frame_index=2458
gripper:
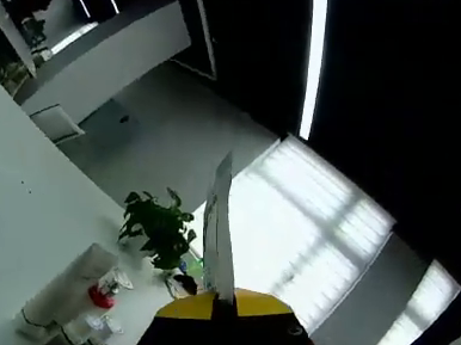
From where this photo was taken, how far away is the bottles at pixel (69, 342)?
0.2 metres
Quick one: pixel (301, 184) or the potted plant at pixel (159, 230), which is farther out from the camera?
pixel (301, 184)
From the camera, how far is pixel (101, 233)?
0.9 metres
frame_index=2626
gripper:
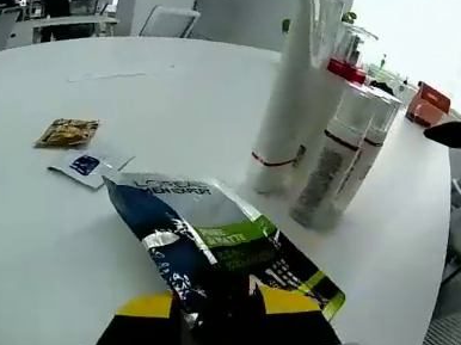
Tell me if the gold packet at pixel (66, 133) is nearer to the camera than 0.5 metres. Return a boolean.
true
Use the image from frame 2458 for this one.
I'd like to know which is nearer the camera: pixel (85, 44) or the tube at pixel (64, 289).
the tube at pixel (64, 289)
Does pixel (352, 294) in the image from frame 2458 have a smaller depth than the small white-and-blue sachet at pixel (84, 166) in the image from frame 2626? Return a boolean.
false
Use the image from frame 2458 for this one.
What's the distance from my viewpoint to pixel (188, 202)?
2.8 metres
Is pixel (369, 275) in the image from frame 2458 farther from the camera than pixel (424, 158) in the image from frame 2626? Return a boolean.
true
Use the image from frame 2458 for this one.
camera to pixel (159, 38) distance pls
2.8 metres
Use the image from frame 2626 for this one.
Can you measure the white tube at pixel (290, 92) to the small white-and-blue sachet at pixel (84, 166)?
0.2 metres
